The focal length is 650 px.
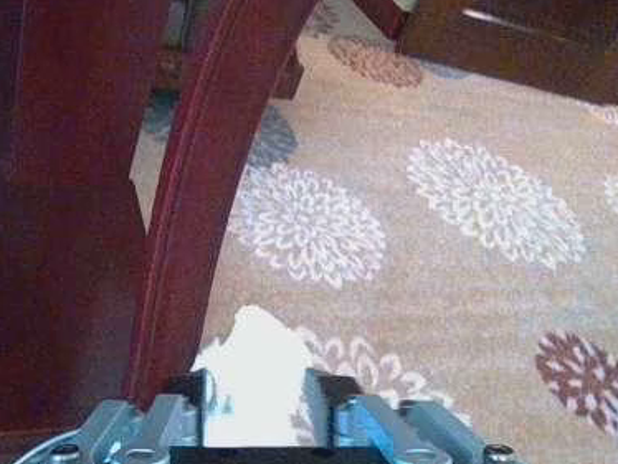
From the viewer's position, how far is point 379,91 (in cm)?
178.4

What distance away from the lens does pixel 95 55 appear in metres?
0.824

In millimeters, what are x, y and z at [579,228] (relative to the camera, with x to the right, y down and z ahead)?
(616, -7, 1571)

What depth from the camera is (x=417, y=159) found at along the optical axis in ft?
5.121

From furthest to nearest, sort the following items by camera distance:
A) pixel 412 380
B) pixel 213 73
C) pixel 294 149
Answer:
pixel 294 149 > pixel 412 380 > pixel 213 73

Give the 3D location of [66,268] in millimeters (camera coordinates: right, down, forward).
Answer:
(-321, 48, 826)

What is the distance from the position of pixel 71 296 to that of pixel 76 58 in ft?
1.019

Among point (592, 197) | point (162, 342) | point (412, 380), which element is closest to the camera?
point (162, 342)

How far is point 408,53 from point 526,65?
15.49 inches

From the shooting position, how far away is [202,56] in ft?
1.607

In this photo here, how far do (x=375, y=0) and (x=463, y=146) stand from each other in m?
0.745

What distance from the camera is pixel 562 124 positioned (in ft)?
6.735

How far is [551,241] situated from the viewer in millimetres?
1478

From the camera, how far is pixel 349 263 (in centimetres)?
116.9

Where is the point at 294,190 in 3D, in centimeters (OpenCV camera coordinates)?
(-3.0, -8.1, 128.4)

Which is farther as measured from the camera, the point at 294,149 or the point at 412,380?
the point at 294,149

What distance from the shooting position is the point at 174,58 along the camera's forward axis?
4.098 feet

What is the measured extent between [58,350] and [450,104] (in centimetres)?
142.8

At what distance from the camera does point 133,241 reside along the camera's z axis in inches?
35.68

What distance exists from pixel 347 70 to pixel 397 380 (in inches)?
42.04

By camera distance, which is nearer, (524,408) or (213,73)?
(213,73)

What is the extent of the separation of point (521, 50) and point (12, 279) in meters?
1.803

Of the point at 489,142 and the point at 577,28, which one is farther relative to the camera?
the point at 577,28
